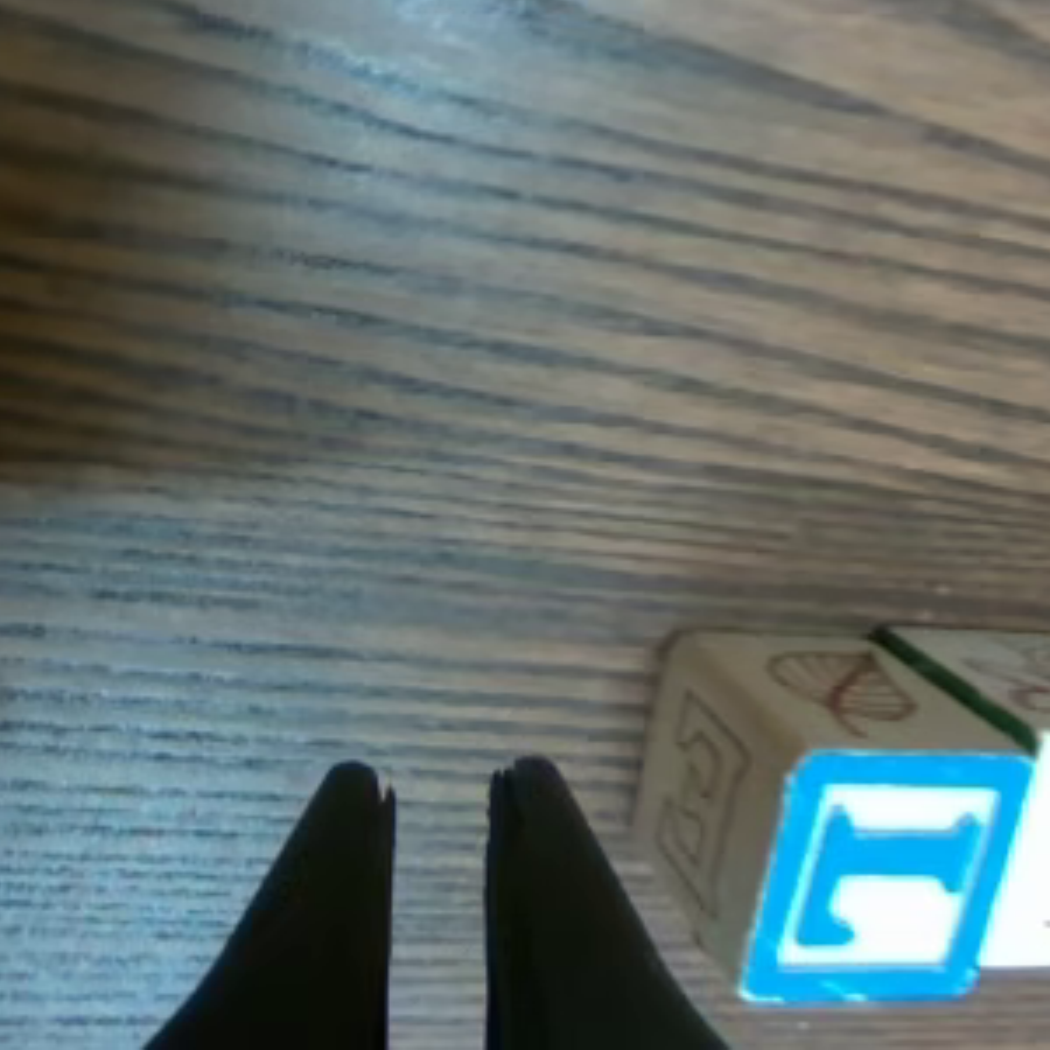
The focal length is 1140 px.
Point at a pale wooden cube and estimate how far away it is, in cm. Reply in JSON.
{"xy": [827, 789], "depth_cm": 11.6}
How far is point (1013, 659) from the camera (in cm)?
14.3
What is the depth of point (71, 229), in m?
0.12
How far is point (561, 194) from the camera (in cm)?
12.5
